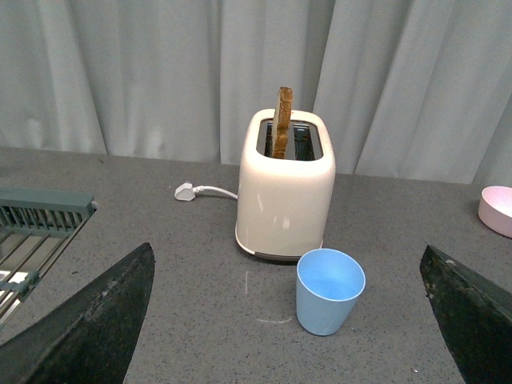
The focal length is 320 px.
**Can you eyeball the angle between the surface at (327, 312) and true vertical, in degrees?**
7°

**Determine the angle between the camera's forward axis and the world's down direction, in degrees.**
57°

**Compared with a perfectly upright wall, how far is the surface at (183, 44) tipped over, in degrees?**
1°

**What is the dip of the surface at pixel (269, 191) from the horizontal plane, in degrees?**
87°

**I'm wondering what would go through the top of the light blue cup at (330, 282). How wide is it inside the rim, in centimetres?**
7 cm

